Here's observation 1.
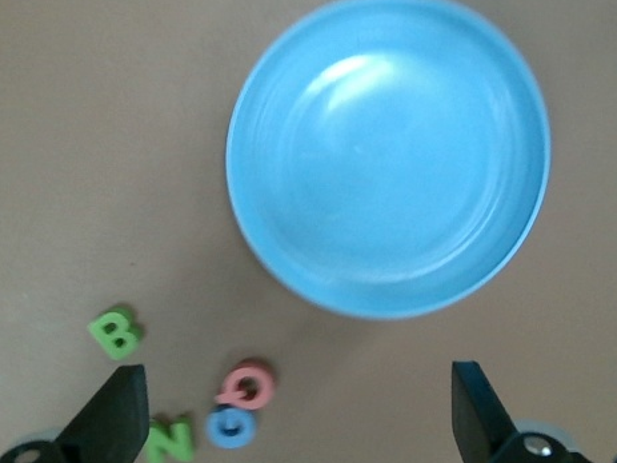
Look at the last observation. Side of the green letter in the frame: left.
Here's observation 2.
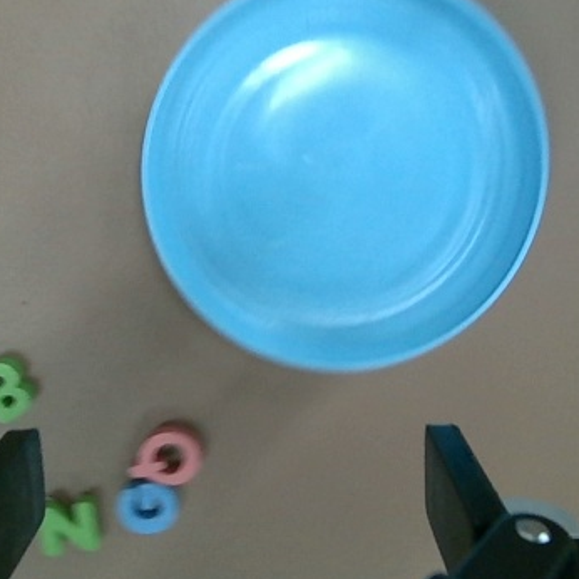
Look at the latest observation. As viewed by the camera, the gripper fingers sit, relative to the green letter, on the right.
